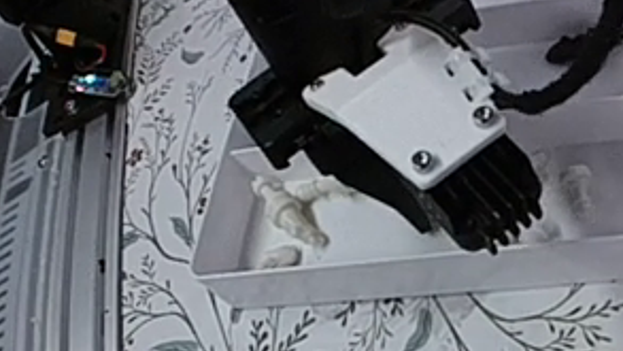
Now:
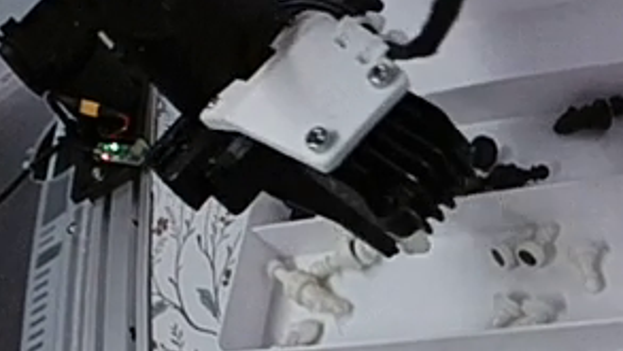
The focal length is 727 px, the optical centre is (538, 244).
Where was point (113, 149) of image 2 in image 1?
[89, 82]
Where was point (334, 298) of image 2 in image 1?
[313, 232]
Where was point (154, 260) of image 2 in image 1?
[126, 191]
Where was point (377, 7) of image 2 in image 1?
moved
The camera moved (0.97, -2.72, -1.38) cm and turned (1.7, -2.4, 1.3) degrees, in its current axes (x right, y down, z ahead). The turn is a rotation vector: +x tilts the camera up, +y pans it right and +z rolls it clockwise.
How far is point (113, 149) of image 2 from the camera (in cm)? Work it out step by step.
Same point in image 1: (89, 82)
Lens distortion: too large to triangulate
Estimated depth ≈ 49.9 cm
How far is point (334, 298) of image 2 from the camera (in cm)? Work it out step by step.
Same point in image 1: (313, 232)
Lens distortion: too large to triangulate
Estimated depth ≈ 38.3 cm
